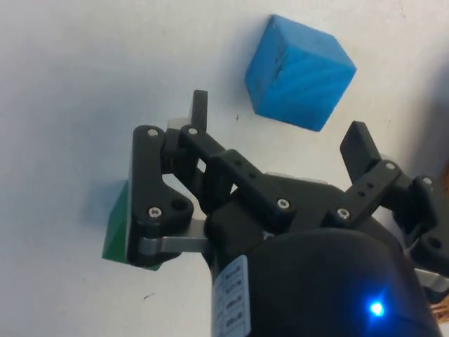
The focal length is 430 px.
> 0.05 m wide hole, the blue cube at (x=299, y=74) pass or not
Nope
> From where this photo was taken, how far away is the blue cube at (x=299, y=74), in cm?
25.9 cm
